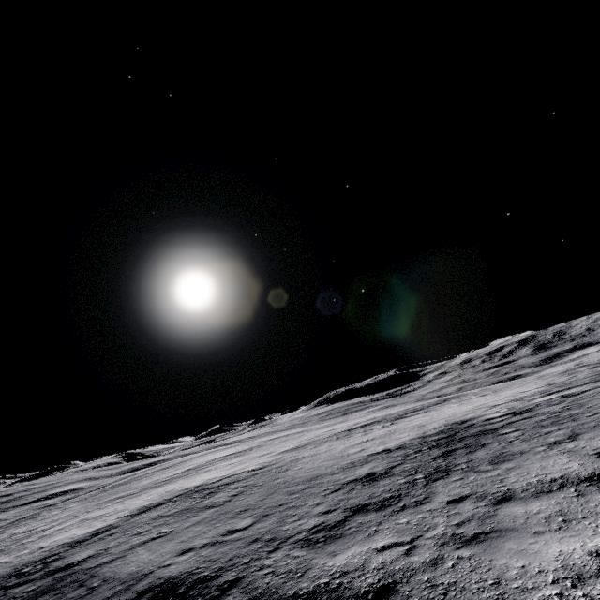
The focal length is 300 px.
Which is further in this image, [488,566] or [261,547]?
[261,547]

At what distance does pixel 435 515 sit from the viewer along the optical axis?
25.0 feet

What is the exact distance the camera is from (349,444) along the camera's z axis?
66.9 feet

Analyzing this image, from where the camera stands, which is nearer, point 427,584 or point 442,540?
point 427,584

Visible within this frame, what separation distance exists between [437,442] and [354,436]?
35.8 ft

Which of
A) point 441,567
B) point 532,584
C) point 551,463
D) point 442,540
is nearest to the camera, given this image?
point 532,584

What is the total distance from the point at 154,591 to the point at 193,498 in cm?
1095

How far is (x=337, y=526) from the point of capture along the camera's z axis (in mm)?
8766

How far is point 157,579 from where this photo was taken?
9.07m

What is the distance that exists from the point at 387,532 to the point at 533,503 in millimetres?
3396

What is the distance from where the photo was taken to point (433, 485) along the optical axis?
9453 millimetres

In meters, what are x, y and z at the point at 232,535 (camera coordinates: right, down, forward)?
(-2.37, 8.32, 10.59)

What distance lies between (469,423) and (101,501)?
3995cm

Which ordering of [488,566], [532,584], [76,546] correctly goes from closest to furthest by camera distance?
1. [532,584]
2. [488,566]
3. [76,546]

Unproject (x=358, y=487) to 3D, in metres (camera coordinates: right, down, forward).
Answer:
(2.24, 7.15, 11.47)

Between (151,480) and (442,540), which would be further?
(151,480)

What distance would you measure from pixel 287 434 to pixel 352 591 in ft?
155

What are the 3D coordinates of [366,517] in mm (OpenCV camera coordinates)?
(1931, 6341, 8766)

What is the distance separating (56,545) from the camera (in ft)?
58.2

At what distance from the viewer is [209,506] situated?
50.5 ft

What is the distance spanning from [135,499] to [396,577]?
91.9 feet

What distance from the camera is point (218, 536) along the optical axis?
10.9m

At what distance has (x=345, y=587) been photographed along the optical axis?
19.7 feet
